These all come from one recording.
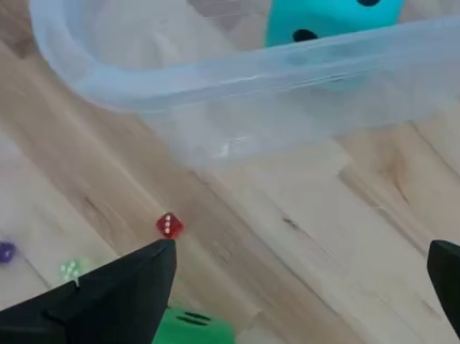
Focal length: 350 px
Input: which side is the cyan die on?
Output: right
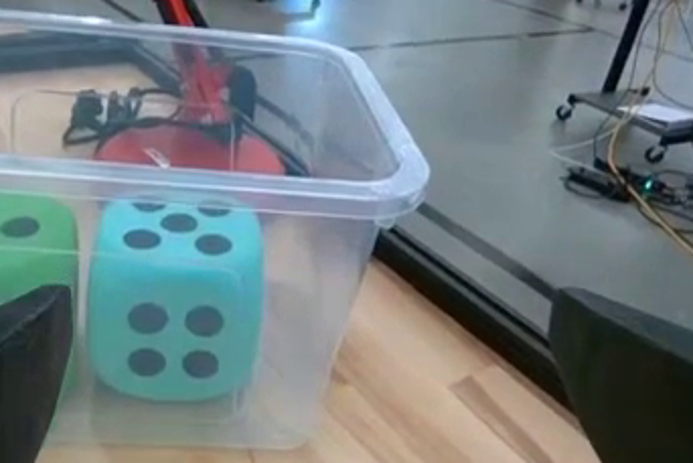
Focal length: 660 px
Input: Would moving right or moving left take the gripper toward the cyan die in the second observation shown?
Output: left
